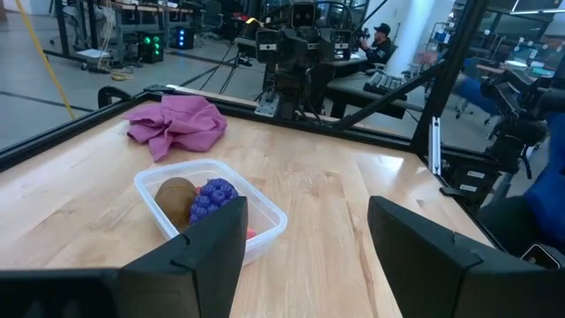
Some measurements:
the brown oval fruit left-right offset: 14 centimeters to the left.
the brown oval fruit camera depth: 33 centimeters.
